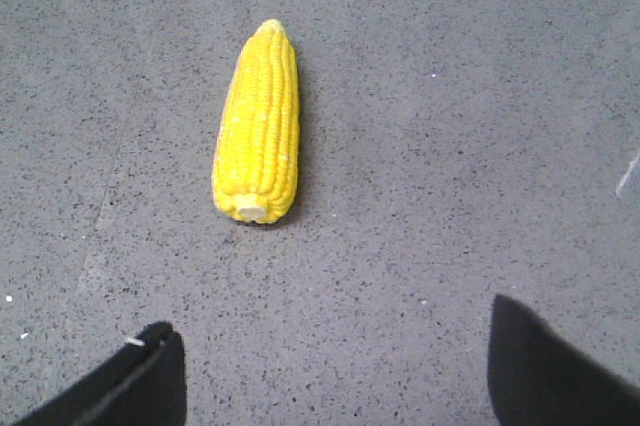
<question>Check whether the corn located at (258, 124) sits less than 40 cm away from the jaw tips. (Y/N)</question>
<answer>Y.</answer>
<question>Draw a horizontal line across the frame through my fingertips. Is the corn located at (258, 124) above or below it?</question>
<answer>Above.</answer>
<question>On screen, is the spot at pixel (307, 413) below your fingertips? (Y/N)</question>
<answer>Y.</answer>
